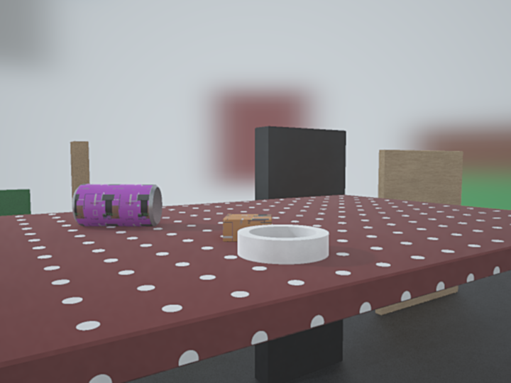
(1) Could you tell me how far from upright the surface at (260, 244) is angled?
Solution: Approx. 0 deg.
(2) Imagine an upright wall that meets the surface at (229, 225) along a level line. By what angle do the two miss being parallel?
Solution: Approx. 0 deg.
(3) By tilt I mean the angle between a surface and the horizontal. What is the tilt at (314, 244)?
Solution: Approx. 90 deg.
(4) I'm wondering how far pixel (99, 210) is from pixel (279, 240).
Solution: Approx. 0.330 m.
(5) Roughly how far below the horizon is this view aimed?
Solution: Approx. 4 deg.
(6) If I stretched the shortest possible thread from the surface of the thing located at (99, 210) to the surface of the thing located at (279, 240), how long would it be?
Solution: Approx. 0.194 m.
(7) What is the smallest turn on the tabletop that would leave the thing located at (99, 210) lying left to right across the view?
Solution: Approx. 1 deg.
